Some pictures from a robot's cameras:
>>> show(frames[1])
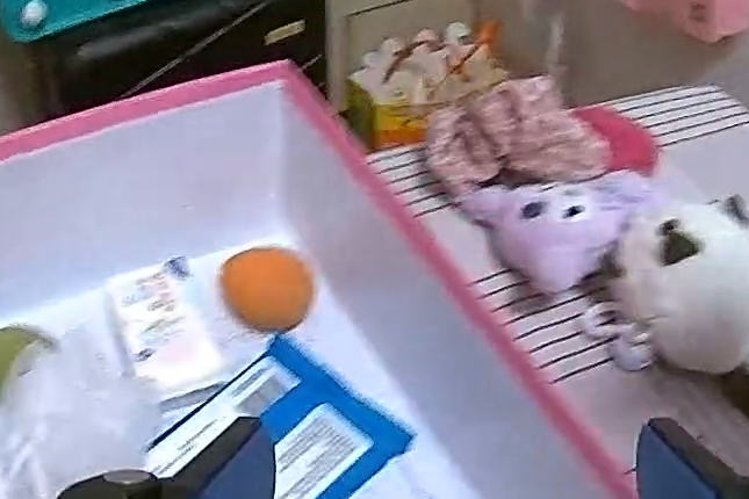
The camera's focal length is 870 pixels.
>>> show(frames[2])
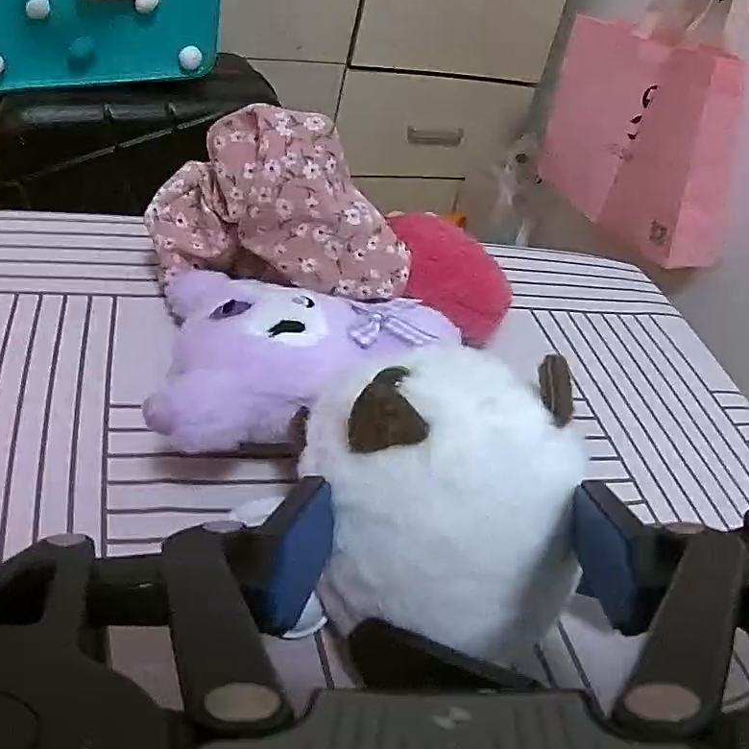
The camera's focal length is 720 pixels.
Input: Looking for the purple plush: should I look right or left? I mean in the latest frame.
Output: left
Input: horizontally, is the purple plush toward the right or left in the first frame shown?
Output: right
